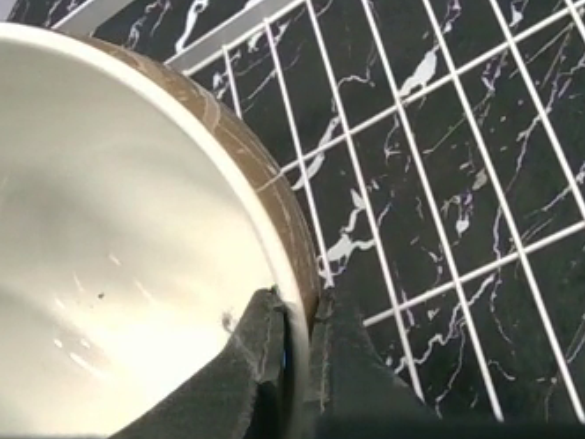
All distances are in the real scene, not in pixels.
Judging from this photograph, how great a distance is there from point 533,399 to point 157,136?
0.679ft

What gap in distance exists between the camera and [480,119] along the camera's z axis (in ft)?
1.156

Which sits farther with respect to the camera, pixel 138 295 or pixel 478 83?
pixel 478 83

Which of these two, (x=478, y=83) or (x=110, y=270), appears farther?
(x=478, y=83)

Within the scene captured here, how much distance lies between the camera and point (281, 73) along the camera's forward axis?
43.2cm

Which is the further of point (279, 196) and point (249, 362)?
point (279, 196)

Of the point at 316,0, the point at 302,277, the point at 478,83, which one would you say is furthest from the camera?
the point at 316,0

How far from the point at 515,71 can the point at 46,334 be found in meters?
0.249

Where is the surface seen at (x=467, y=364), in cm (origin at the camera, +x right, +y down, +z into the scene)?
(7.4, 6.1, 31.9)

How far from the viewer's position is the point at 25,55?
0.457 ft

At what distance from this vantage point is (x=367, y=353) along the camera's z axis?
4.21 inches

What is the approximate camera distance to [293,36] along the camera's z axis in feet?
1.431

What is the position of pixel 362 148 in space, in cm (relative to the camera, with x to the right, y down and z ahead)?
(3.6, -3.6, 38.5)

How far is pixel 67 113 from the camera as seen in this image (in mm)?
160

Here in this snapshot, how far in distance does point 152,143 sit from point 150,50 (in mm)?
362

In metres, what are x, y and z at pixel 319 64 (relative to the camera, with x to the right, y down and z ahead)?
(0.016, -0.085, 0.418)

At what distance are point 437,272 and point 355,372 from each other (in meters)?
0.248

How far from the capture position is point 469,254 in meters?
0.333

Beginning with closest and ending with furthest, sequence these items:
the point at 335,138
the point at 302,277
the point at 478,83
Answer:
the point at 302,277 → the point at 478,83 → the point at 335,138

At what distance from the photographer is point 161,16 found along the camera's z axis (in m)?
0.510

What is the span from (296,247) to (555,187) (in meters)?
0.218

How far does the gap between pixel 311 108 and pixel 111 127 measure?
0.846 feet

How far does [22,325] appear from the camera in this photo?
183mm
